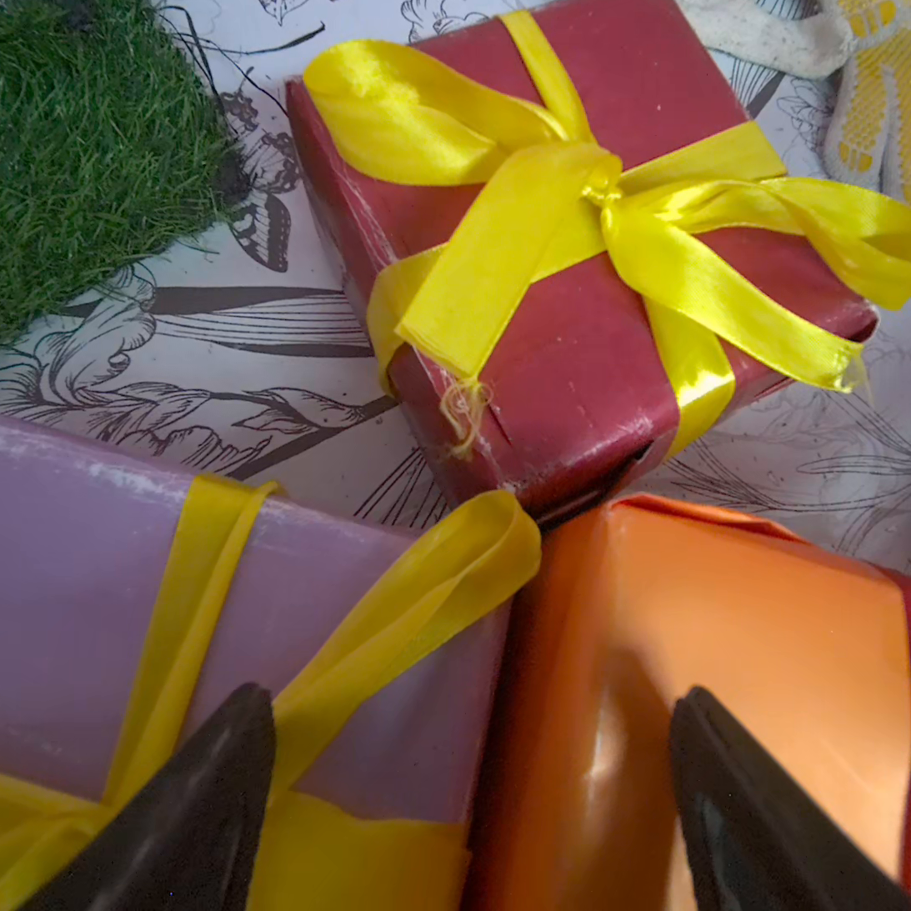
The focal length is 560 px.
Q: If the goal is to get the dark red box @ 609,48 farther from the photo's vertical midline, should I tap its left or right side?
A: left
Q: Suppose the right side of the image were blacked out. Would the part of the lilac box @ 4,569 be hidden?
A: no
